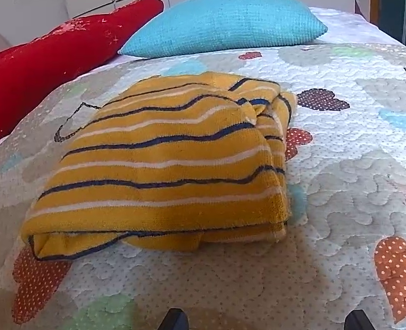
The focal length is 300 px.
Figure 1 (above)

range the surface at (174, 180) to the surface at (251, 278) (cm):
8.0
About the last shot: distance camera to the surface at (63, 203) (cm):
19.7
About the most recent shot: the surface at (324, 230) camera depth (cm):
18.7
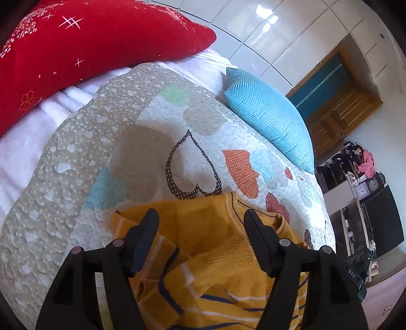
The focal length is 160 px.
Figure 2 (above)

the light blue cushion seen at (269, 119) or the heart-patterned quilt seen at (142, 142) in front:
heart-patterned quilt
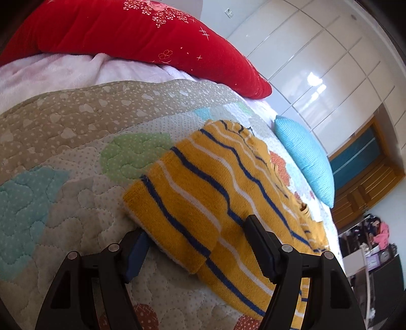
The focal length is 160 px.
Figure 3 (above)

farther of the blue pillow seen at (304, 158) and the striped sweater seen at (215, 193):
blue pillow
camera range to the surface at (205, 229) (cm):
10.2
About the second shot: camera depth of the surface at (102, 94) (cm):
20.6
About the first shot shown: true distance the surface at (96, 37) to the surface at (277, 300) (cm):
91.7
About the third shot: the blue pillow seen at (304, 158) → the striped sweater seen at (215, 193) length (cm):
53.0
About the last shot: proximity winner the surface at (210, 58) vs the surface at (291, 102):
surface at (210, 58)
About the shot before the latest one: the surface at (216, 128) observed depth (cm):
32.6
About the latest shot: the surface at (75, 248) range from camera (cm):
6.4
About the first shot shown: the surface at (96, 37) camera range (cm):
83.1
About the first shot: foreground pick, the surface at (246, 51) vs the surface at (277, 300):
surface at (277, 300)
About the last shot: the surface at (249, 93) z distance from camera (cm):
66.3
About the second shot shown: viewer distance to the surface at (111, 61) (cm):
21.0
